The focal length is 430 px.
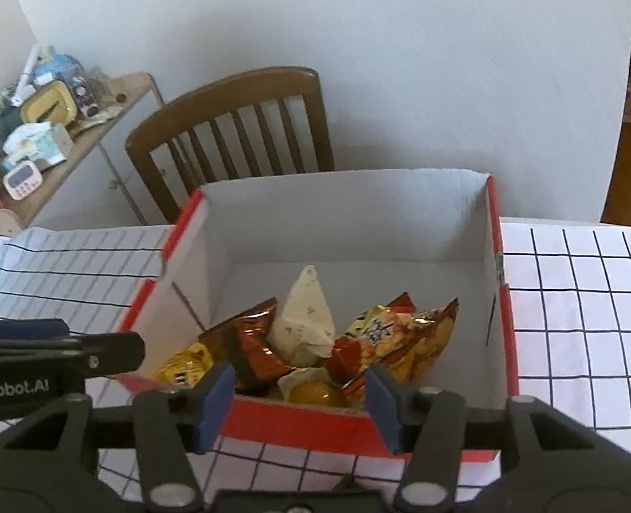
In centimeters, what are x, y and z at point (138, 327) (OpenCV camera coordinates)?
(-14.1, 5.6, 31.6)

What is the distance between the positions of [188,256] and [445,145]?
911mm

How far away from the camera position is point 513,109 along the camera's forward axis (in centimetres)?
98.3

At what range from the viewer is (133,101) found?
98.7 cm

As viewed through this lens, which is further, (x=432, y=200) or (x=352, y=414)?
(x=432, y=200)

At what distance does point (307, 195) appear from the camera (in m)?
0.399

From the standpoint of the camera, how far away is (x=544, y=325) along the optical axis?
13.53 inches

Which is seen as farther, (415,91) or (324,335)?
(415,91)

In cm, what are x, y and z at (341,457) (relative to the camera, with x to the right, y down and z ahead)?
(2.1, 15.5, 30.5)

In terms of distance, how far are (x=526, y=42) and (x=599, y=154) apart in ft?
1.351

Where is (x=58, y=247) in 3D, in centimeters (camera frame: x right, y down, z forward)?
(-41.9, -1.9, 60.9)

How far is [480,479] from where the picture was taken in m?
0.266

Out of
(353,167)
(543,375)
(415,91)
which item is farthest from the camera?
(353,167)

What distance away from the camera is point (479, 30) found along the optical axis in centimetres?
85.6

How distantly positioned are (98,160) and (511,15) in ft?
3.324

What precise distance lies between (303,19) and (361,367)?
0.899 m

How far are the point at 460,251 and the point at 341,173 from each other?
0.139 metres

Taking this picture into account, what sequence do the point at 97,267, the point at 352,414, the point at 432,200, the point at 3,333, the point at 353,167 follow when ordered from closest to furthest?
the point at 3,333, the point at 352,414, the point at 432,200, the point at 97,267, the point at 353,167

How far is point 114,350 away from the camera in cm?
16.5

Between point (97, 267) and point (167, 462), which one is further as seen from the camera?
point (97, 267)

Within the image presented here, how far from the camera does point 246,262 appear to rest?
47.6 centimetres

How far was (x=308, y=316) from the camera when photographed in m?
0.352

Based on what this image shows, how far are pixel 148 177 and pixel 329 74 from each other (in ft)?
1.679
